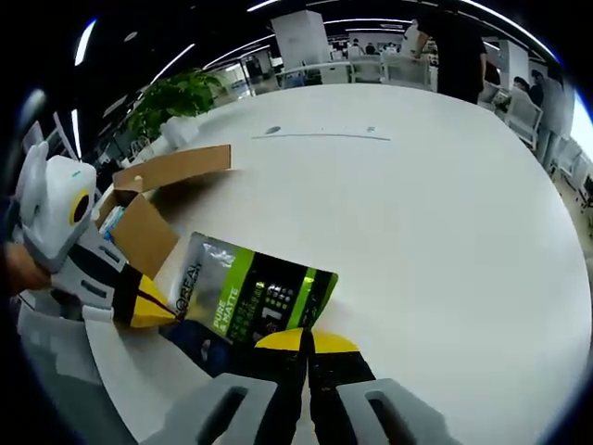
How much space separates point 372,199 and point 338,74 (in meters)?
3.042

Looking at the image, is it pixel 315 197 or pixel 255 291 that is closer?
pixel 255 291

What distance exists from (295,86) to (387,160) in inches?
167.39

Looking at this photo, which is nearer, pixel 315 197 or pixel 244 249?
pixel 244 249

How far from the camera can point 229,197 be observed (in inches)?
10.26

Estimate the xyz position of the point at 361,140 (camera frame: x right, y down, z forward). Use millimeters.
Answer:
(93, -162, 285)

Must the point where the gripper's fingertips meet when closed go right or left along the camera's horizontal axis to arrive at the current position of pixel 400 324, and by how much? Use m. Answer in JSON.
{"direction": "right", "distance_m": 0.058}

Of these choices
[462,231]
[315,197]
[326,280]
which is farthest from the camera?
[315,197]

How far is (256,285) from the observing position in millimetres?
139

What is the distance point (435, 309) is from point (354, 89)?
760mm

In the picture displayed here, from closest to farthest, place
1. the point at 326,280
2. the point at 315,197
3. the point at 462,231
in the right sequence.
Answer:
the point at 326,280 < the point at 462,231 < the point at 315,197

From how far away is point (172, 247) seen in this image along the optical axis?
0.224m

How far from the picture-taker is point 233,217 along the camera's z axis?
23.0 centimetres

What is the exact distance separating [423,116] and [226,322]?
0.527 meters

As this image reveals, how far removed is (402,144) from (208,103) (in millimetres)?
681

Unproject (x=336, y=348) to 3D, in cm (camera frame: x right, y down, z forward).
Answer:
(1.5, 5.3, 8.4)

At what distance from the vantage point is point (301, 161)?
273 millimetres

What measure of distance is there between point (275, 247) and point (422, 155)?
247 millimetres

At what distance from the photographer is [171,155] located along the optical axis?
0.181m

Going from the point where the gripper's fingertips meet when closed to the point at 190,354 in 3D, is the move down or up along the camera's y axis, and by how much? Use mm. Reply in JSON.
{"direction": "down", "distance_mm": 51}

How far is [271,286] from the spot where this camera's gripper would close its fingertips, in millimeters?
41

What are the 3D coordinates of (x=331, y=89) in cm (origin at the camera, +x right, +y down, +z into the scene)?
(10.2, -59.0, 60.7)

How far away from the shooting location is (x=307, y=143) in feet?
1.020

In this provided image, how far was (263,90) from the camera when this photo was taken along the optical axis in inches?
159.57

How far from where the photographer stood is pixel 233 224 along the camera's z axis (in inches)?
8.71

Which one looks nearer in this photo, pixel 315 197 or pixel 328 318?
pixel 328 318

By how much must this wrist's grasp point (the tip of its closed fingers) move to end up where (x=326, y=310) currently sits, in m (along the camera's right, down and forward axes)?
(0.005, -0.001, 0.014)
